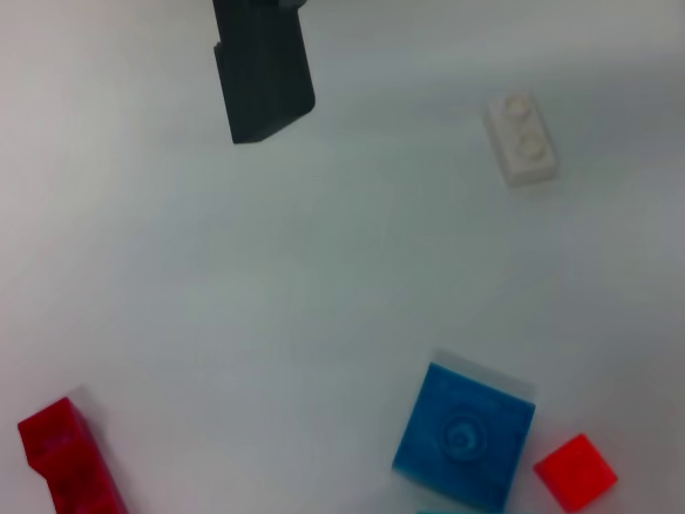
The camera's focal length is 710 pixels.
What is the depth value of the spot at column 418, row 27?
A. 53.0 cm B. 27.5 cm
B
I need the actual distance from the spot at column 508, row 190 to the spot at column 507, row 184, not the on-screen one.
0.2 cm
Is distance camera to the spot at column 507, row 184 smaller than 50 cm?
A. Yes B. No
A
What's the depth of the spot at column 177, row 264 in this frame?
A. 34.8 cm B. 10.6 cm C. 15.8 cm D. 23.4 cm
D
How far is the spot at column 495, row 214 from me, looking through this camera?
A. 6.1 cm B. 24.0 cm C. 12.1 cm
B
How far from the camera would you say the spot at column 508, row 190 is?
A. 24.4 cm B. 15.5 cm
A
